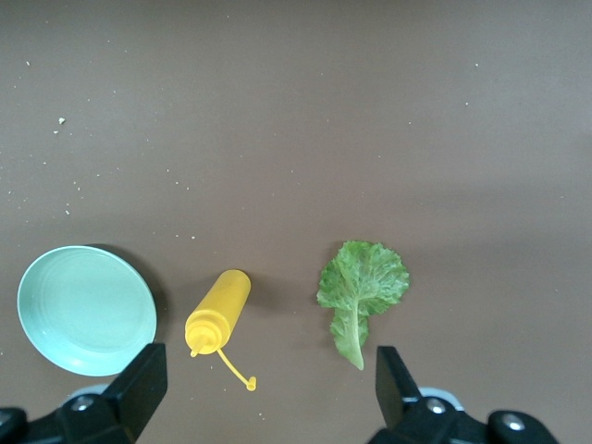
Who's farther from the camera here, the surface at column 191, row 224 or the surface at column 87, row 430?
The surface at column 191, row 224.
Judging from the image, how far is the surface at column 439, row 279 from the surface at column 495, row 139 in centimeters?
Roughly 19.5 centimeters.
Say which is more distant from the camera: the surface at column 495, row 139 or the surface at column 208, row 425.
The surface at column 208, row 425.
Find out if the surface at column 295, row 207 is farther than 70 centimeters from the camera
No.
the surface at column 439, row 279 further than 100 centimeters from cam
No.
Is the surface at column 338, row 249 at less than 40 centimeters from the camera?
No.
